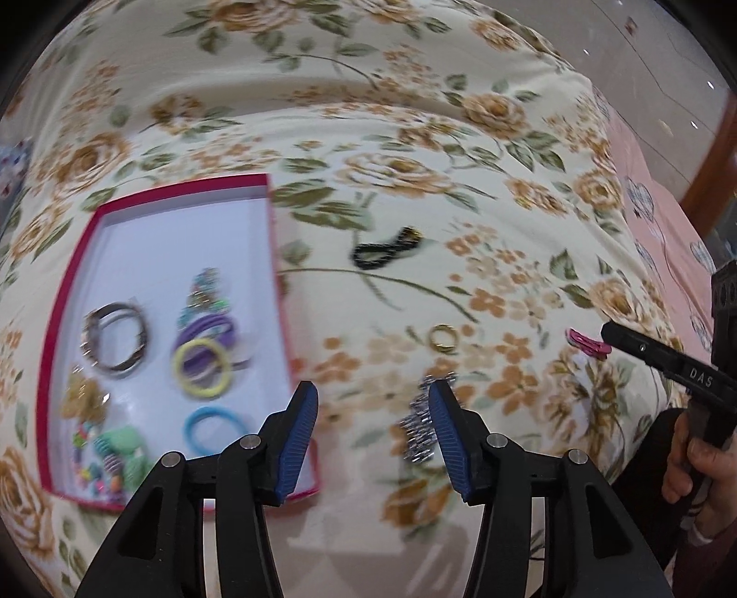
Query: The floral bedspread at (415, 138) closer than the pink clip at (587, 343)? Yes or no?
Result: no
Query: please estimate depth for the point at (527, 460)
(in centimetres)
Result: 6.7 centimetres
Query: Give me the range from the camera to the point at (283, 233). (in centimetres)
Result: 25.8 centimetres
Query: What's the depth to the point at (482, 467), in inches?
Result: 2.6 inches
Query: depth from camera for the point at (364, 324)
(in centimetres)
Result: 20.9 centimetres
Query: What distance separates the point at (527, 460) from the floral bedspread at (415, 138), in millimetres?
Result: 516 millimetres
